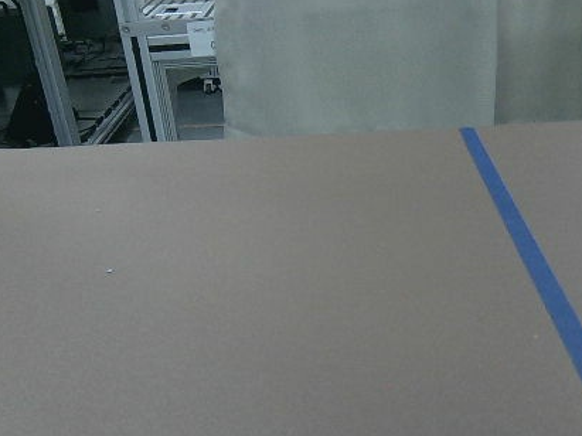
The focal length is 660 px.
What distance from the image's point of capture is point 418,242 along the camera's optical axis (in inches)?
13.04

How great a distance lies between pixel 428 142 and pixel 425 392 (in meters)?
0.249

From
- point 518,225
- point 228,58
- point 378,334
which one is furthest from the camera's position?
point 228,58

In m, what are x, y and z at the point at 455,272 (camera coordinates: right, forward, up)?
(0.076, 0.303, -0.025)

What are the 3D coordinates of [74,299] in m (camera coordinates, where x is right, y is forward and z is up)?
(-0.103, 0.314, -0.039)

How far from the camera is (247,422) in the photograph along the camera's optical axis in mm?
230

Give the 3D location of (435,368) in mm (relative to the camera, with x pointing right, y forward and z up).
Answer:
(55, 245, -57)

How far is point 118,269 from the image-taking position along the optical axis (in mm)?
336

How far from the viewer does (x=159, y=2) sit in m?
1.170

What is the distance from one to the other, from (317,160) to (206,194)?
0.263 feet

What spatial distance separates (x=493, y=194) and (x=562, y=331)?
0.127 meters

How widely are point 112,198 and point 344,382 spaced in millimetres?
229

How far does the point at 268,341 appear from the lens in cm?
26.9

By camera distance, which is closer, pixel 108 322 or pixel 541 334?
pixel 541 334

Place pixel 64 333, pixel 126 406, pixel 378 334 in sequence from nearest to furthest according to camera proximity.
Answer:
pixel 126 406
pixel 378 334
pixel 64 333

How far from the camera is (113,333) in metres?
0.286

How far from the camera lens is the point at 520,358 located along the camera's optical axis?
24.6cm

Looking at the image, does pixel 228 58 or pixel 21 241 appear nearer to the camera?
pixel 21 241

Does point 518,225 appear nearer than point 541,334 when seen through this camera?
No

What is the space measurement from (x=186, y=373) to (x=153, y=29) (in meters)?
0.861

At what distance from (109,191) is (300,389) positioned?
9.18 inches

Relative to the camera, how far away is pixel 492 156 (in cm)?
41.6

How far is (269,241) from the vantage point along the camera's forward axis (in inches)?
13.63
